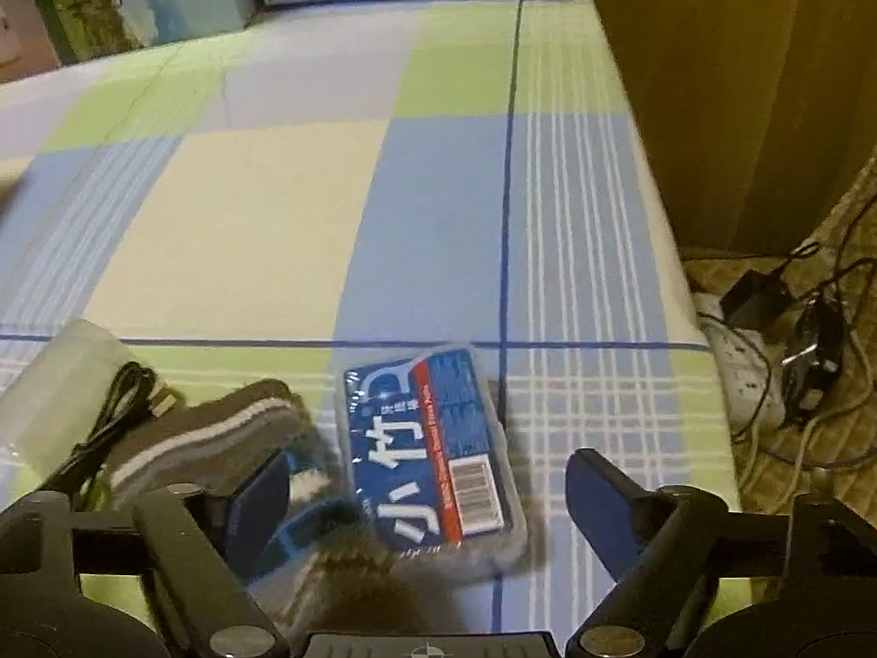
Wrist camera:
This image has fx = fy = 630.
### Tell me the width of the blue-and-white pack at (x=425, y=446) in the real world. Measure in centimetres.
5.3

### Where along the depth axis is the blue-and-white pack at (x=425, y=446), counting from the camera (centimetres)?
21.5

